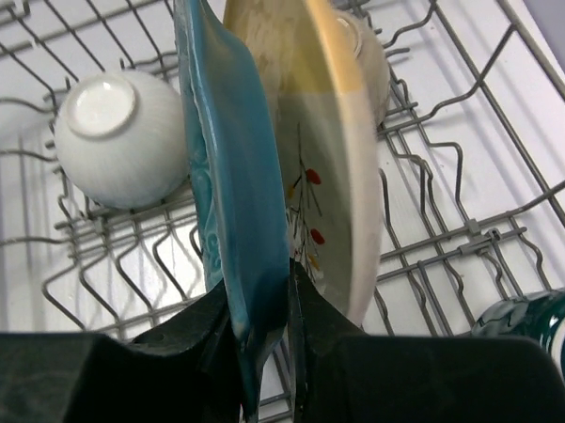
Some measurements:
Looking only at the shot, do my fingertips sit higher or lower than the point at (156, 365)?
In the shot, the fingertips appear higher than the point at (156, 365).
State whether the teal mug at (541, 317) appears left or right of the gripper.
The answer is right.
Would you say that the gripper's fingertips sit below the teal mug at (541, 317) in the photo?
No.
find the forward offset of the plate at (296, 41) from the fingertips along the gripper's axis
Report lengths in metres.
Still 0.069 m.
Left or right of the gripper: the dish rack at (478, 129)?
Right, I think.
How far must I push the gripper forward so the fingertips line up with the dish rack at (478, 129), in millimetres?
182 mm ahead.
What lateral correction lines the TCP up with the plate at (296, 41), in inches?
About 0.4 in right, I think.
